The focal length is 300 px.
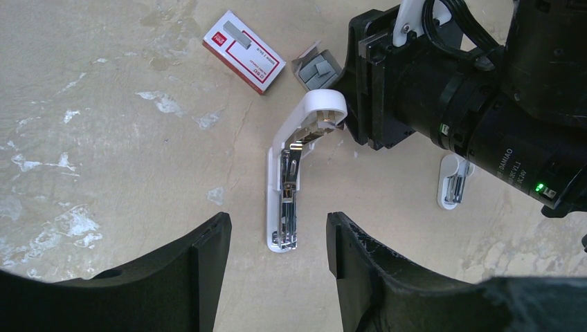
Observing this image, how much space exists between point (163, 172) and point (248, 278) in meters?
0.13

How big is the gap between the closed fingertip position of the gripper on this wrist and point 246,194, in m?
0.14

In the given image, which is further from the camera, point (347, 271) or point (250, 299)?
point (250, 299)

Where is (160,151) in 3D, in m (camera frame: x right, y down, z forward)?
(-0.120, -0.015, 0.260)

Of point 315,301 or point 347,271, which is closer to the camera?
point 347,271

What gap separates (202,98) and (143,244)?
139mm

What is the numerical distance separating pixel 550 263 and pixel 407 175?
0.29 meters

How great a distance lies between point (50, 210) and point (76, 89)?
0.10m

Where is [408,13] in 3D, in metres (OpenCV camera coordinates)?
(0.064, -0.090, 0.171)

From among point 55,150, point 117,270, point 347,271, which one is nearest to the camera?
point 117,270

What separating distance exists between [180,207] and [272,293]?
125 mm

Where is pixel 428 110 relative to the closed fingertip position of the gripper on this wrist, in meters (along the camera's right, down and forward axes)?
(0.086, -0.060, 0.029)

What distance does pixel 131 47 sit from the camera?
9.81 inches

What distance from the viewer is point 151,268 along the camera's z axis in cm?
7.7

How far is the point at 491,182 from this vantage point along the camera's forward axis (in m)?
0.39

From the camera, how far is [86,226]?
0.24m

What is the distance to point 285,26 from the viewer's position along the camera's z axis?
293mm

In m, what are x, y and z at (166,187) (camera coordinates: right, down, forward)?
(-0.116, 0.017, 0.262)

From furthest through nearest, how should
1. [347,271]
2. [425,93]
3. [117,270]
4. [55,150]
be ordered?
[55,150] > [425,93] > [347,271] > [117,270]

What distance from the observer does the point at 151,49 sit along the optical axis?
0.25m

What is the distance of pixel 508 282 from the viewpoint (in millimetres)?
33

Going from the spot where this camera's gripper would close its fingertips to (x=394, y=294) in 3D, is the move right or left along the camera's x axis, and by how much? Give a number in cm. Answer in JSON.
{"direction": "right", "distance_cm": 2.7}

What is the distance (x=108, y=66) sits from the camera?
9.61 inches

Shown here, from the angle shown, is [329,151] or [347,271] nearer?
[347,271]

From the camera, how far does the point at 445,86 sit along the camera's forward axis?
0.17 m

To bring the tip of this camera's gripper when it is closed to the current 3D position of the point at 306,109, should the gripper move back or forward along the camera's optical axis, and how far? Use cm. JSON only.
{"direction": "forward", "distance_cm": 4.0}

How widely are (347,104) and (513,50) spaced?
0.463 ft
